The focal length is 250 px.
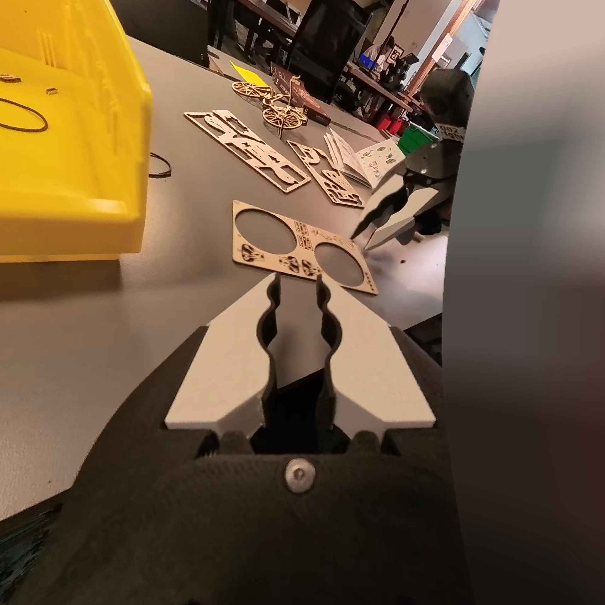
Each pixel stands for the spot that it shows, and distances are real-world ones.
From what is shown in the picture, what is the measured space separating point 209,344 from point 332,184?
406 mm

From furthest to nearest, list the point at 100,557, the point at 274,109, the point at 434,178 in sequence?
the point at 274,109, the point at 434,178, the point at 100,557

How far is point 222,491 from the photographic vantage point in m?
0.05

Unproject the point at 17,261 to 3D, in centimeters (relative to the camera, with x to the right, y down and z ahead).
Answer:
(-15.3, -2.2, 13.7)

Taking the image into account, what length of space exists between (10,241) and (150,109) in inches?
3.28

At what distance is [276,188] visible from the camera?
1.072 feet

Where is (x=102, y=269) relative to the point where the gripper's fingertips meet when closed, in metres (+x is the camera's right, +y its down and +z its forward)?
(-0.125, -0.006, 0.006)

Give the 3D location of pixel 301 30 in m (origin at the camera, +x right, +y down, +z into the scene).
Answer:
(-0.010, -1.851, 1.725)

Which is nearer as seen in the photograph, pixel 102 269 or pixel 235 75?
pixel 102 269

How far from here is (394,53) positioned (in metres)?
3.83

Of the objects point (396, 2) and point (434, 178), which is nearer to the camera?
point (434, 178)

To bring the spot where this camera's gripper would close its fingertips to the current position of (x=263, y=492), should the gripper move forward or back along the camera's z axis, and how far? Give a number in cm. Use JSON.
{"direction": "back", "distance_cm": 10.4}

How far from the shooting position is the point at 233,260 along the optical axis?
0.708 feet

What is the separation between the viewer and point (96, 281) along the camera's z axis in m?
0.15

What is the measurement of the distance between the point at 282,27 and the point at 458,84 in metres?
2.41

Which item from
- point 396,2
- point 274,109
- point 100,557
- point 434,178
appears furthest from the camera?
point 396,2

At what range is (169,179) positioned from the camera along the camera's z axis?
23.8 centimetres

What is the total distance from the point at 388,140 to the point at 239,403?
694mm

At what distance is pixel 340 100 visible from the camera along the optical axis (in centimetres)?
459.5

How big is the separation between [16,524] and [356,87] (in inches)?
218.33

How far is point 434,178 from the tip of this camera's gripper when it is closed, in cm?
24.7

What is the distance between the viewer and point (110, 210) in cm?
12.4

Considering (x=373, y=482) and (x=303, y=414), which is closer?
(x=373, y=482)

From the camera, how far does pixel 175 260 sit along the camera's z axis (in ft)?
0.62

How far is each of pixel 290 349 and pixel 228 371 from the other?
115 mm

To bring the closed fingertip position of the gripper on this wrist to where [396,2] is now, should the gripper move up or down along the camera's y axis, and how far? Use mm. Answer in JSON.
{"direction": "up", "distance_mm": 5312}

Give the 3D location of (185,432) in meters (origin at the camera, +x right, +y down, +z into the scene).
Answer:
(-0.028, 0.031, 0.061)
